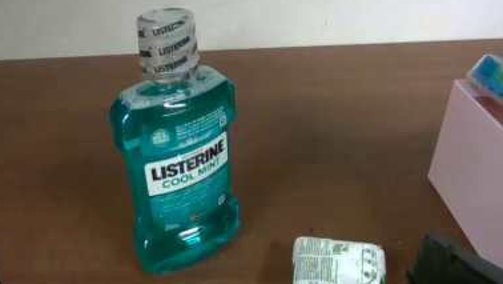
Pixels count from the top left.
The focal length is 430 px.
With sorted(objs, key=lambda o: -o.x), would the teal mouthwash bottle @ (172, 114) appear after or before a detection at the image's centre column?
after
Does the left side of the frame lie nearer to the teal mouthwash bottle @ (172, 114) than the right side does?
yes
